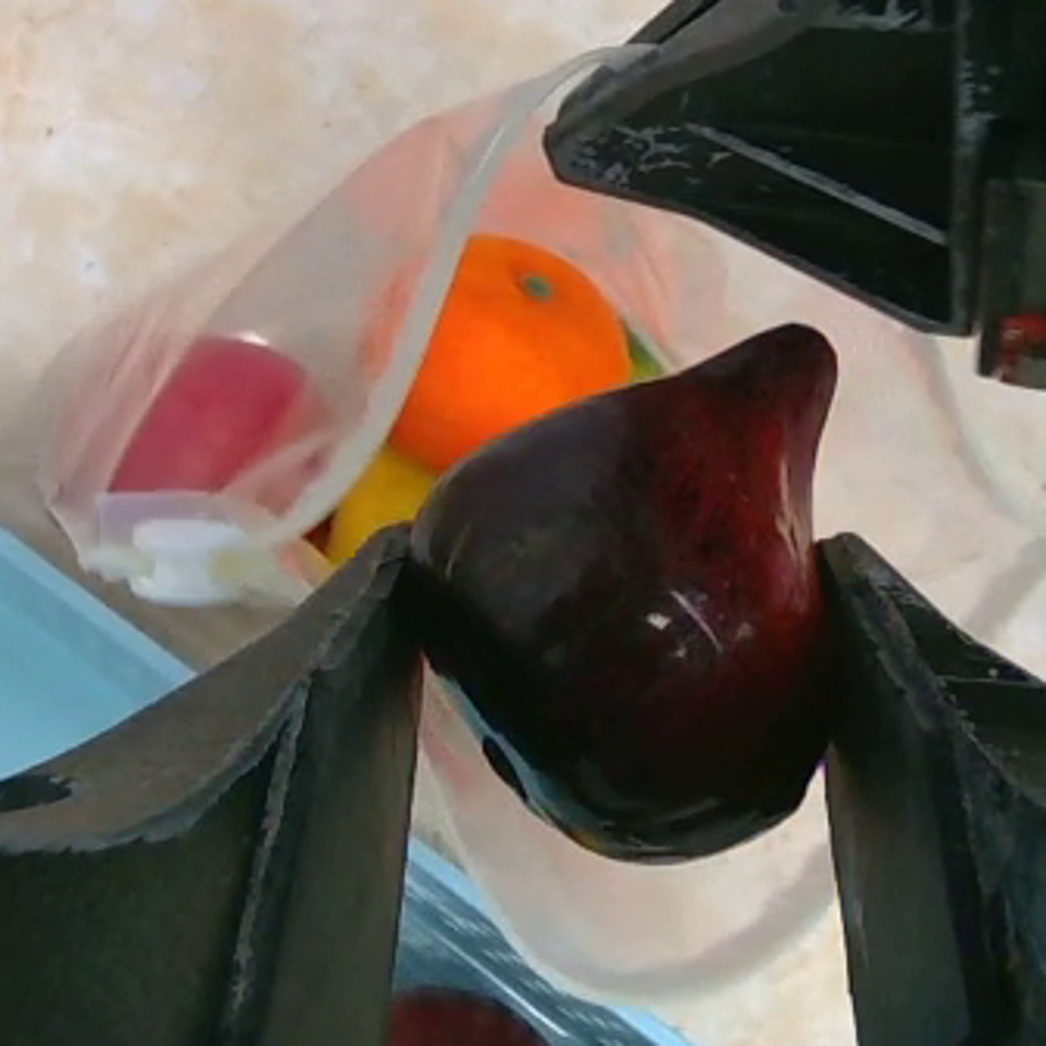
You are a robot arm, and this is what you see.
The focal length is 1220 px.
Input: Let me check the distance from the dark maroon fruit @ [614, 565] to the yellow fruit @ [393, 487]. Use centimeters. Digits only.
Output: 24.3
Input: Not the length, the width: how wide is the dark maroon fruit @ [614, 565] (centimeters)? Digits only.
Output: 4.2
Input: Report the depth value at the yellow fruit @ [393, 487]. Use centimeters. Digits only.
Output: 34.8
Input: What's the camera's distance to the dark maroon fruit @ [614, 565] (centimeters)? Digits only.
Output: 11.4
